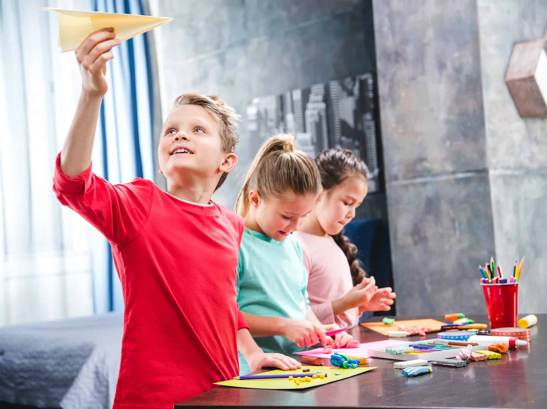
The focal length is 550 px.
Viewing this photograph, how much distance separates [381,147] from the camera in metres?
2.91

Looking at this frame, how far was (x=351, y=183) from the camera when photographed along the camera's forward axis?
5.86 feet

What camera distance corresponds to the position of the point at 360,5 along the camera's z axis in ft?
9.92

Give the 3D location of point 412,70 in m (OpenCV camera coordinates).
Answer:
(0.64, -0.62, 2.53)

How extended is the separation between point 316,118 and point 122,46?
5.76 ft

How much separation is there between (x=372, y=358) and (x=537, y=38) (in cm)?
209

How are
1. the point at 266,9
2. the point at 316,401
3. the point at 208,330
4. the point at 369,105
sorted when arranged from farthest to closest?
the point at 266,9 > the point at 369,105 > the point at 208,330 > the point at 316,401

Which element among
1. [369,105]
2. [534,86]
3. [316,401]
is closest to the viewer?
[316,401]

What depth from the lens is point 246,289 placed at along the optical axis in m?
1.23

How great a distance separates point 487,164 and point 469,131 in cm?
16

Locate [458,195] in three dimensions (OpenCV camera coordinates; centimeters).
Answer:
(80, -4, 237)

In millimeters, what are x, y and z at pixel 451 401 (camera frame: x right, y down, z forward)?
(208, 230, 644)

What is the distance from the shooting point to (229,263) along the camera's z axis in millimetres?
1062

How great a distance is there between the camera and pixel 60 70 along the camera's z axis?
3654mm

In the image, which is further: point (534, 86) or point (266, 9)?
point (266, 9)

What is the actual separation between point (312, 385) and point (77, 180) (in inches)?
17.1

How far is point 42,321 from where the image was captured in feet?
9.32

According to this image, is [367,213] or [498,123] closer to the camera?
[498,123]

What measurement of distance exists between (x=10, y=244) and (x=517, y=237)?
286 centimetres

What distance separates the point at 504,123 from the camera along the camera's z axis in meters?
2.32

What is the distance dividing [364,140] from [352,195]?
1.24 metres

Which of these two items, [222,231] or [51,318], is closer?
[222,231]

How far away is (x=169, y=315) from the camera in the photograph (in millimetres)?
946
